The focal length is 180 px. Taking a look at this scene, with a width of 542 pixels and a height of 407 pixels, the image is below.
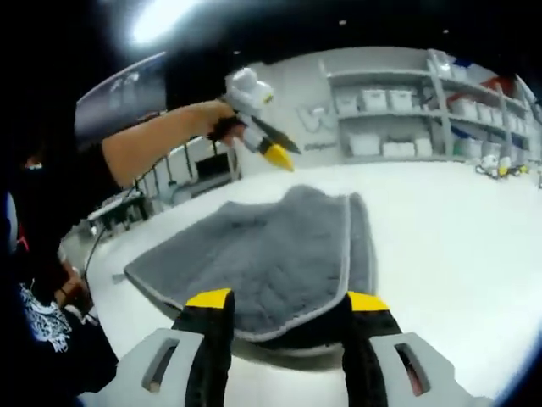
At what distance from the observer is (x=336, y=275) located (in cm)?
13.3

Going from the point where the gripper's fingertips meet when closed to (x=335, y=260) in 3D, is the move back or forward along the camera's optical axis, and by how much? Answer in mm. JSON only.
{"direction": "forward", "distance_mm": 28}

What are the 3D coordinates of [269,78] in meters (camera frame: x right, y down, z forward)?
(-0.213, -2.256, 2.434)

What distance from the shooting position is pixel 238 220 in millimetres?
361

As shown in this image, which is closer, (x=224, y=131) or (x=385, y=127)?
(x=224, y=131)

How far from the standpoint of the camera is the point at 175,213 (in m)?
0.637

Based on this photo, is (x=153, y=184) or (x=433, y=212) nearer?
(x=433, y=212)

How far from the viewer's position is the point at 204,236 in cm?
31.1

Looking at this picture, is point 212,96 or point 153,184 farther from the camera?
point 153,184

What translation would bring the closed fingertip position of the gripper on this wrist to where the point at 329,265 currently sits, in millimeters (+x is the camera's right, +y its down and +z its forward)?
(30, -7, 23)

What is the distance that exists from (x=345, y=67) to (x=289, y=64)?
94.1 cm

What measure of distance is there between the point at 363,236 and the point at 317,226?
68 mm

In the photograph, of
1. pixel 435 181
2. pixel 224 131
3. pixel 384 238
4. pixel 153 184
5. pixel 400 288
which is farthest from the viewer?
pixel 153 184

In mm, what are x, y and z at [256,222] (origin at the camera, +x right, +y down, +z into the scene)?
(-48, 20, 330)

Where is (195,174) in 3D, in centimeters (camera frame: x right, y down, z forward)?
(-219.5, -93.9, 409.0)

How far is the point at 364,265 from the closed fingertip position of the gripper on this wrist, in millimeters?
72

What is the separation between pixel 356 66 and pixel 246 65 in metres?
1.832

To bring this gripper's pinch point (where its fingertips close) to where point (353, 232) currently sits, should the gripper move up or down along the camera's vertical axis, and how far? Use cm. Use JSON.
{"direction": "up", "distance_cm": 2.8}

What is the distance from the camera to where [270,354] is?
0.315ft

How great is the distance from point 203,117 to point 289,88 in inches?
112.31

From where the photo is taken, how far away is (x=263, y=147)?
0.250 m

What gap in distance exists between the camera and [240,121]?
0.894ft

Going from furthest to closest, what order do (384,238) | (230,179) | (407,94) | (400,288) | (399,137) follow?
(230,179)
(399,137)
(407,94)
(384,238)
(400,288)

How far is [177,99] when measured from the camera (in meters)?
2.933

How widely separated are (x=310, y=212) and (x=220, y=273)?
18.1 centimetres

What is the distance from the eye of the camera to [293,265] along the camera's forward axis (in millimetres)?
165

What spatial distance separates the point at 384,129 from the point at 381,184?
94.61 inches
